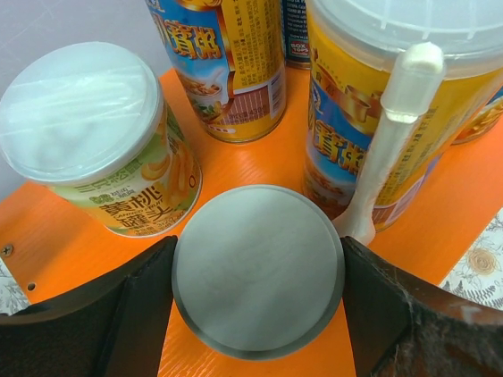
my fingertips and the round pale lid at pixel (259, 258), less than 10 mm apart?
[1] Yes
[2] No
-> [2]
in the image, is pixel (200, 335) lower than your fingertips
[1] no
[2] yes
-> [2]
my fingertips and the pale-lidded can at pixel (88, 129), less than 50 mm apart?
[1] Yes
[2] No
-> [2]
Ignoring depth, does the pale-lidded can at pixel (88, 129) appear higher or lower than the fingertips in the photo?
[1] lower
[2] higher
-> [2]
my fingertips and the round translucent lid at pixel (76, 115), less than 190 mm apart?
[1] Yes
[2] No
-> [1]
